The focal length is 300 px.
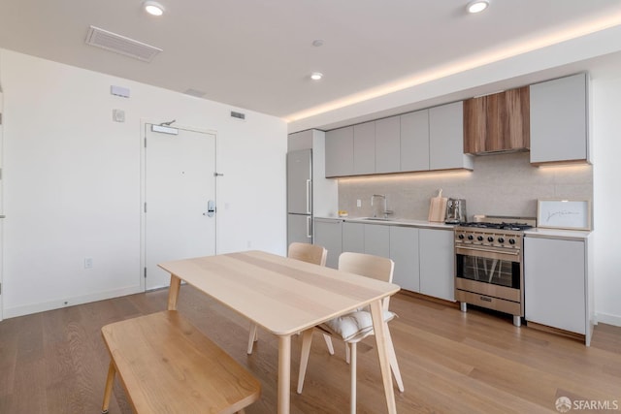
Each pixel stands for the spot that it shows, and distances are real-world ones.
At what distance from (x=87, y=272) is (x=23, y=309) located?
60 cm

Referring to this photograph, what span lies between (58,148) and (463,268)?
4467mm

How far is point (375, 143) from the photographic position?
13.9 feet

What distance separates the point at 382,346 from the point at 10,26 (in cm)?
374

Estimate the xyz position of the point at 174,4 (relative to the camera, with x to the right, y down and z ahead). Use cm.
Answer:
(-100, -149, 217)

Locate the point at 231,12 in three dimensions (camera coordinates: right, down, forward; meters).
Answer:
(-0.61, -1.49, 2.26)

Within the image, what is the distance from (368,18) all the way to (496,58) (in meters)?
1.51

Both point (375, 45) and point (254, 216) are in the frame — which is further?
point (254, 216)

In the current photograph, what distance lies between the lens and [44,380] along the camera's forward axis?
1.96 meters

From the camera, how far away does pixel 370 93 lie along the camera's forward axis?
402cm

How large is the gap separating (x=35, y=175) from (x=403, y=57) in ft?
12.9

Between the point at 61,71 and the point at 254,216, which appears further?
the point at 254,216

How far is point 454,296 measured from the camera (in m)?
3.20

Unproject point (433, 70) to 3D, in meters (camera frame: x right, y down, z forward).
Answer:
(1.35, -1.50, 3.25)

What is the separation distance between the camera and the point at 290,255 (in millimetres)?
2461

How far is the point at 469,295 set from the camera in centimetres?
308

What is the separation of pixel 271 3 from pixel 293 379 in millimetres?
2652

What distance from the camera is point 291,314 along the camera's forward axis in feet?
3.78

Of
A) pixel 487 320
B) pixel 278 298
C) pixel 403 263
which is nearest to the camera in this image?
pixel 278 298

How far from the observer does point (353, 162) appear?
453cm

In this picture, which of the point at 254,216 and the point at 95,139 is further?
the point at 254,216

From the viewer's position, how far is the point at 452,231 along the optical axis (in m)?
3.21

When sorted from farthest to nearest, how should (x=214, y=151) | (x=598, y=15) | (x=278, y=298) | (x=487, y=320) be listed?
(x=214, y=151)
(x=487, y=320)
(x=598, y=15)
(x=278, y=298)
